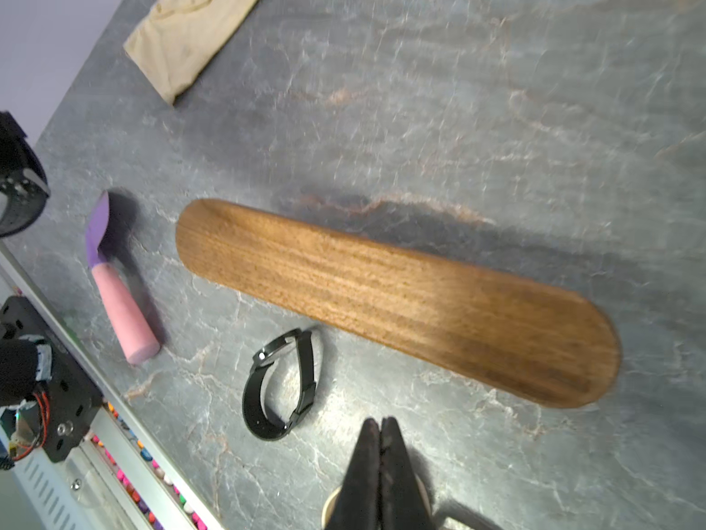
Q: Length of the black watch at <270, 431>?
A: 8.0 centimeters
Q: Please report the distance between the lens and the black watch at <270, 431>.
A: 23.6 centimeters
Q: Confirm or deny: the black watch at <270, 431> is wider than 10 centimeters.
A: no
